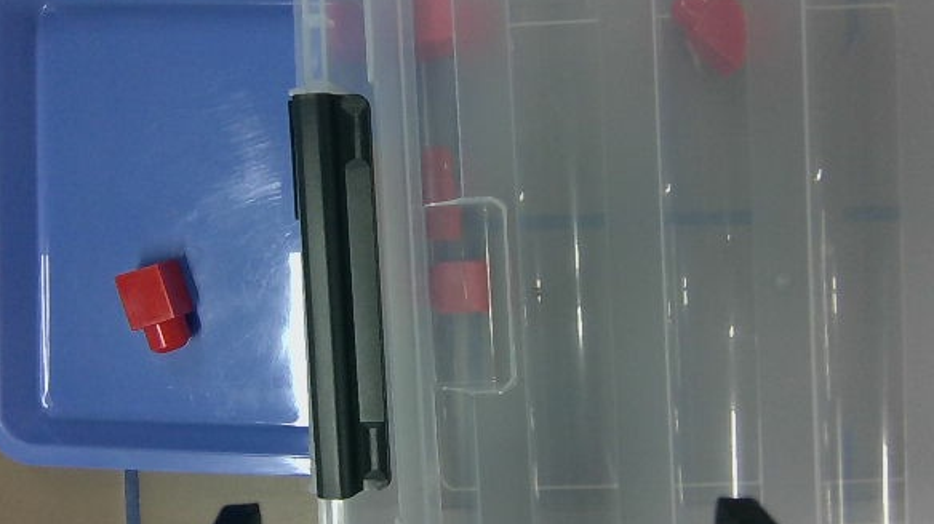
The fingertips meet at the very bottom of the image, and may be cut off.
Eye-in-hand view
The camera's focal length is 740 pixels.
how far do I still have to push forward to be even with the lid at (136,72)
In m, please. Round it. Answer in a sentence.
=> To be level with the lid at (136,72), the gripper must still advance 0.34 meters.
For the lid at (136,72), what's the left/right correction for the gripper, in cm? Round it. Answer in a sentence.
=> To line the gripper up with the lid at (136,72), it needs to move 21 centimeters left.
